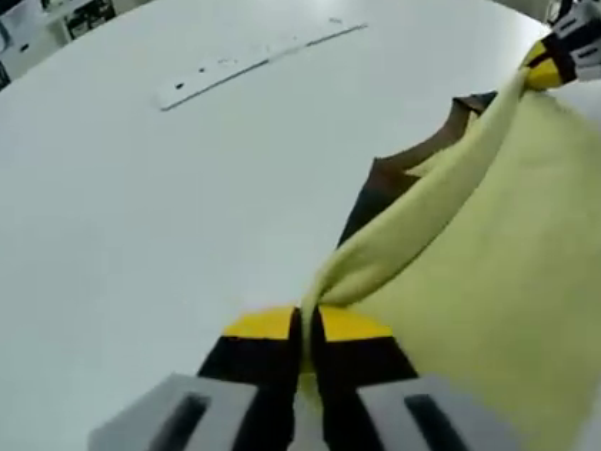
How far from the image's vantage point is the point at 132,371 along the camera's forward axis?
13.4cm

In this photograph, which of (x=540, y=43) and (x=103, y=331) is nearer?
(x=103, y=331)

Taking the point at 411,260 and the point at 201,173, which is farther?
the point at 201,173

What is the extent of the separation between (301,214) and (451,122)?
0.15 m

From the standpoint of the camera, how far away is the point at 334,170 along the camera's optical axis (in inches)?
7.83

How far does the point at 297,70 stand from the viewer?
27.5 cm

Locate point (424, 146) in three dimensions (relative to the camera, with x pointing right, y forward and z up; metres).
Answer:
(0.090, 0.199, 0.055)

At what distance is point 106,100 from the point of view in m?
0.28

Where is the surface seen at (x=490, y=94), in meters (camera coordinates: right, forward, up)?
(0.186, 0.229, 0.120)

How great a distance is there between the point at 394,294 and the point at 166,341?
0.12m

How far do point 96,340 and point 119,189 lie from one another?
11.8 centimetres

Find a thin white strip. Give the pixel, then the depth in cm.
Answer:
(254,63), 28.8 cm

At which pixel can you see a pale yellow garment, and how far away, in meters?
(518, 231), 0.148 meters

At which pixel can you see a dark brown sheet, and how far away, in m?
[404,153], 0.197 m

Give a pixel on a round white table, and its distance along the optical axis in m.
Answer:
(92, 203), 0.199 m

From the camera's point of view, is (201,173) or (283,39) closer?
(201,173)

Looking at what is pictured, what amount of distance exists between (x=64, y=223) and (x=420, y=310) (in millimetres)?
256

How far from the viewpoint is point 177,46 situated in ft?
1.13

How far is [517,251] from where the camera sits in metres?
0.14

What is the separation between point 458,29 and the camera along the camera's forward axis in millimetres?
335

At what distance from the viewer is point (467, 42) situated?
1.008 ft
